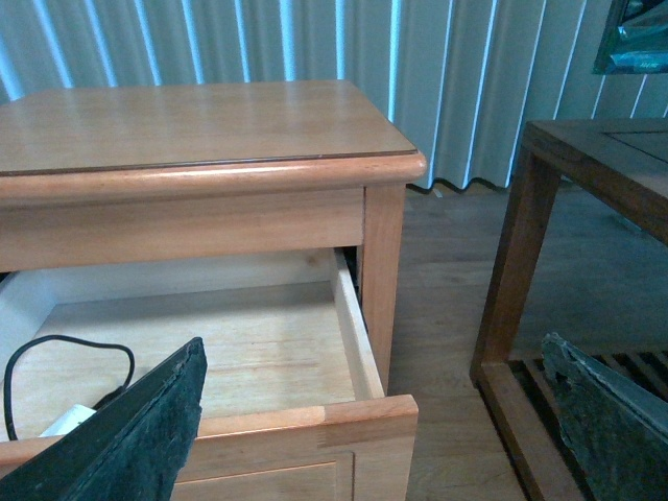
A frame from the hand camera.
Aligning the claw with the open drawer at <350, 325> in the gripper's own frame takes 0.6 cm to the right and 17.9 cm down.
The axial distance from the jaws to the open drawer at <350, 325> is 22.6 cm.
